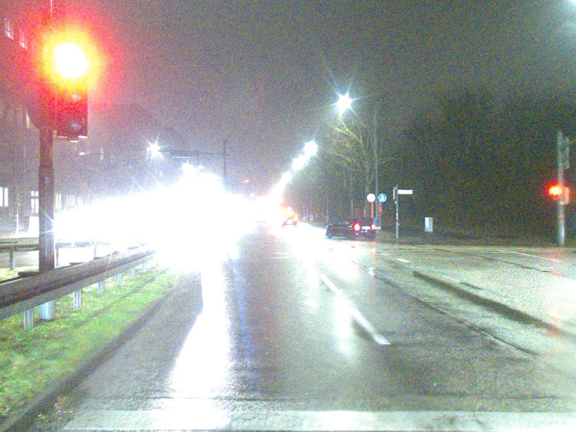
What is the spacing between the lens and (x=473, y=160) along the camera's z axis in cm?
6411

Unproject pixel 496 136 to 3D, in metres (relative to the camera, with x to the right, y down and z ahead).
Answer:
(17.03, -6.19, 54.79)

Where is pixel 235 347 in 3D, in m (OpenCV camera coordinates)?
(-0.63, 1.49, 7.99)

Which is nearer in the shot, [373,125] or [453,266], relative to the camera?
[453,266]

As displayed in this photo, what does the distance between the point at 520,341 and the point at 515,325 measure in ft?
4.50

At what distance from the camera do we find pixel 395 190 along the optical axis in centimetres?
4616

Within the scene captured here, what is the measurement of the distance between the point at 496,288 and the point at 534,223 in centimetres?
3786

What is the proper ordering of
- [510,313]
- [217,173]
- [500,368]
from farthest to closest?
[217,173] → [510,313] → [500,368]

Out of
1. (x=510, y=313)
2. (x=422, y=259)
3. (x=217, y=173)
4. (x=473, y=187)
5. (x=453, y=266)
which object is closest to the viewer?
(x=510, y=313)

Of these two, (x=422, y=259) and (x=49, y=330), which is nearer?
(x=49, y=330)

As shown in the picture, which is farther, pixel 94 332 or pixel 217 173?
pixel 217 173

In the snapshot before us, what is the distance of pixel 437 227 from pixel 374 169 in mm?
9541

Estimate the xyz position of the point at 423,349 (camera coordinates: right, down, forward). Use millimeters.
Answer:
(1607, 1508, 7936)

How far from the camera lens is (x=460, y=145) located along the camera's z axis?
6965cm

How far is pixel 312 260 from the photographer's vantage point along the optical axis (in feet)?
73.5

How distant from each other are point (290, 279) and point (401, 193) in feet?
103

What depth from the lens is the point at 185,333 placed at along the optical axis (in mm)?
9013

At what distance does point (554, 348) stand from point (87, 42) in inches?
272

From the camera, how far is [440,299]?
1265 cm

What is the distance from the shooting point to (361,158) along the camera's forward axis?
57797mm

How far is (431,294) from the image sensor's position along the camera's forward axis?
1337 cm

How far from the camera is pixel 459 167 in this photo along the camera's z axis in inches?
2567

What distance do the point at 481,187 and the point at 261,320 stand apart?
56.9m
